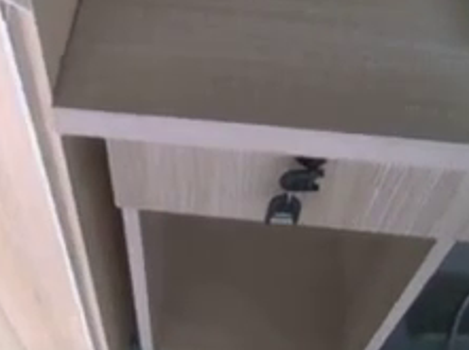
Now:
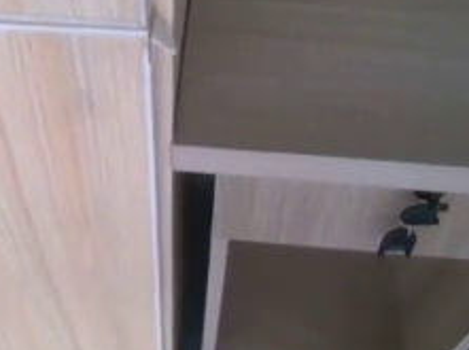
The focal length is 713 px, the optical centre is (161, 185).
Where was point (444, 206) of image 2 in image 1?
[321, 172]
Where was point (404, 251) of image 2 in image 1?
[291, 219]
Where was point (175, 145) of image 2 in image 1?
[56, 107]
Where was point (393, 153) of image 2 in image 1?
[263, 117]
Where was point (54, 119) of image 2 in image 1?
out of view
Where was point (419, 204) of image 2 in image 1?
[297, 170]
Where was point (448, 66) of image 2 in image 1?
[329, 37]
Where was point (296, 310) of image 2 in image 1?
[241, 294]
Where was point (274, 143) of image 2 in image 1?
[149, 106]
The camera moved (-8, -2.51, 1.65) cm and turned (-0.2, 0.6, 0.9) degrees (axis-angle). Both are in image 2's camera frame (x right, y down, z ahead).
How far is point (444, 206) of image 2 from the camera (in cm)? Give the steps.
Match in image 1: (321, 172)
Lens distortion: small
With the camera's turn undone = (321, 172) rotated by (0.2, -0.6, -0.9) degrees = (313, 167)
Disparity in x = 313 - 444 = -131 px
Pixels from centre = 313 - 161 = 152 px
Depth = (focal length × move right - pixels from centre × move ahead) / disparity = (713 × (-8) - 152 × 1.65) / (-131) = (-5704 - 250.8) / (-131) = -5954.8 / (-131) = 45.5 cm
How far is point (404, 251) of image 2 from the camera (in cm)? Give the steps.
Match in image 1: (291, 219)
Lens distortion: small
With the camera's turn undone = (291, 219) rotated by (0.2, -0.6, -0.9) degrees = (284, 214)
Disparity in x = 284 - 404 = -120 px
Pixels from centre = 284 - 161 = 123 px
Depth = (focal length × move right - pixels from centre × move ahead) / disparity = (713 × (-8) - 123 × 1.65) / (-120) = (-5704 - 202.95) / (-120) = -5906.95 / (-120) = 49.2 cm
